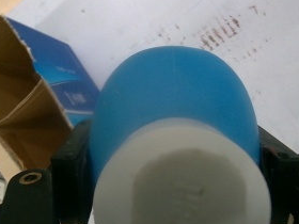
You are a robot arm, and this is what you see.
From the viewpoint of this photo, the white cap at (183, 185) is 59 mm away.
Ranking point (113, 27) and point (244, 198) by depth, the farther comes out as point (113, 27).
The camera is separated from point (69, 188) by 74 mm.
